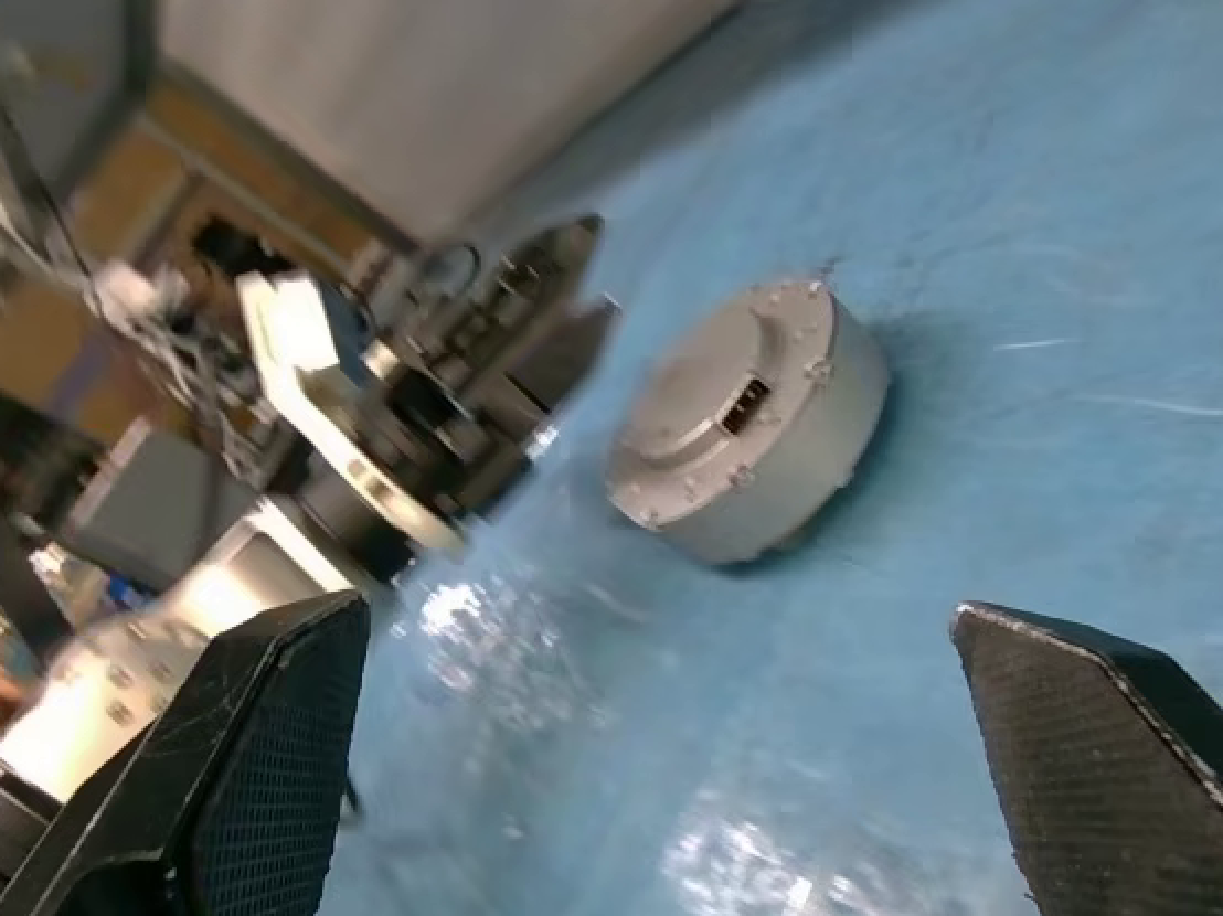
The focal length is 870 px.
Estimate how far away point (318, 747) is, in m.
0.09
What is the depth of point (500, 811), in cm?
30.3
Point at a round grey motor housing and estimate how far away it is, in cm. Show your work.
Position in the image: (753, 424)
Edge pixels: (647, 527), (855, 320)
Span in pixels = √((855 − 647)² + (527 − 320)²) = 293 px
Real span ≈ 8.3 cm
Depth = focal length × real span ÷ span in pixels = 870 × 8.3 ÷ 293 = 24.6 cm
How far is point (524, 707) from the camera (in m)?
0.33
